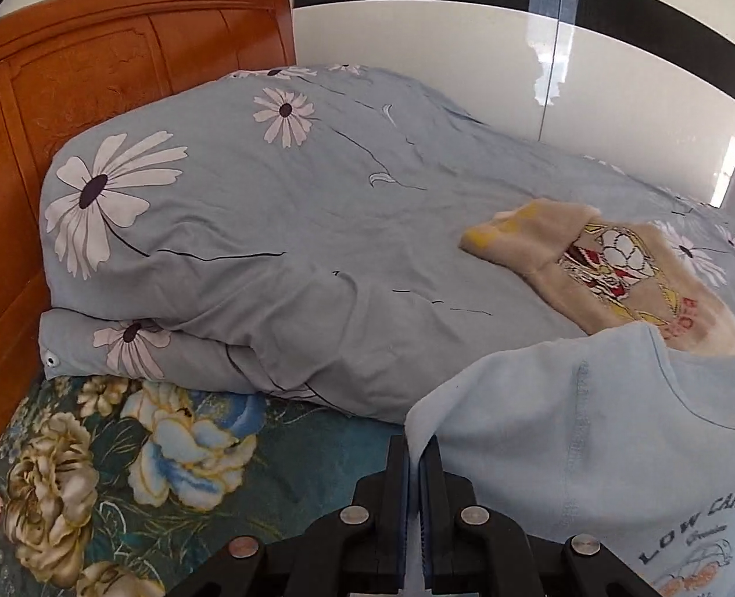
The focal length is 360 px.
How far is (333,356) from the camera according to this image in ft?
1.030

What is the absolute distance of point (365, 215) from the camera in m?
0.589

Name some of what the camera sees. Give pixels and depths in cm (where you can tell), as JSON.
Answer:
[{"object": "light blue T-shirt", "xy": [623, 441], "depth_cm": 12.3}, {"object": "floral sheet", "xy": [129, 482], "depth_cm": 28.2}, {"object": "orange wooden headboard", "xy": [54, 116]}]

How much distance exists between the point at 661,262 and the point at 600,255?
0.115 m

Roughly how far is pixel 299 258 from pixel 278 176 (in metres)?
0.207

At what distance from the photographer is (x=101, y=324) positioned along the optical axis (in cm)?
35.5

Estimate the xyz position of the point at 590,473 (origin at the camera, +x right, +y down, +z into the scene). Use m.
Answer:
(0.097, 0.074, 0.120)

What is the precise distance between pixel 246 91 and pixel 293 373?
0.515 metres

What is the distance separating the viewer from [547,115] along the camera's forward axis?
1.176 metres

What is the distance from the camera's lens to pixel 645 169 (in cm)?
113.4

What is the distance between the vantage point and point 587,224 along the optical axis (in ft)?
1.725

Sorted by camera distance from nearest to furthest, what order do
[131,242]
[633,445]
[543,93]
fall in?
[633,445] → [131,242] → [543,93]

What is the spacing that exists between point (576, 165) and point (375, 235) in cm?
77.1

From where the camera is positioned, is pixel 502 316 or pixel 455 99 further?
pixel 455 99

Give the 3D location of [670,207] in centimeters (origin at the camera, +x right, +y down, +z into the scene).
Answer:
(85.6, -30.6, 73.9)

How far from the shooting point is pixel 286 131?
1.803 ft

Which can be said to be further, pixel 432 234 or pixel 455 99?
pixel 455 99

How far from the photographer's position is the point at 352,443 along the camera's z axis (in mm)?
323
